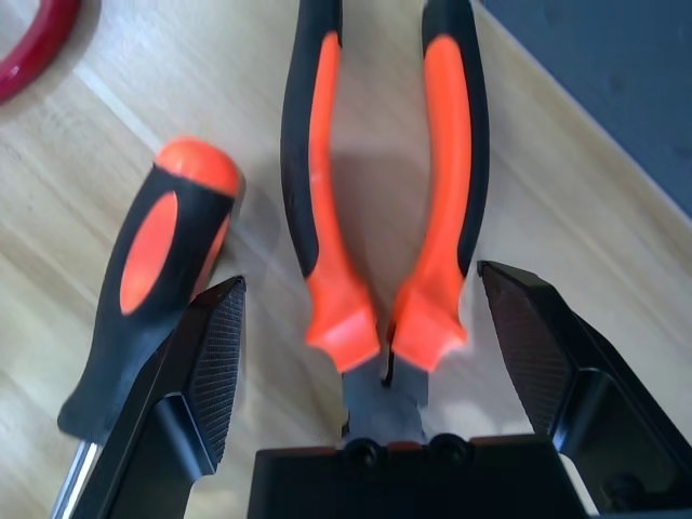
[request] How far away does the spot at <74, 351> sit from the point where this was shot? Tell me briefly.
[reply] 13.5 cm, roughly.
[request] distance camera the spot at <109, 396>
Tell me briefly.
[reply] Roughly 11.3 cm from the viewpoint.
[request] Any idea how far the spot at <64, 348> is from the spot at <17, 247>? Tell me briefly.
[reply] They're about 3.5 cm apart.
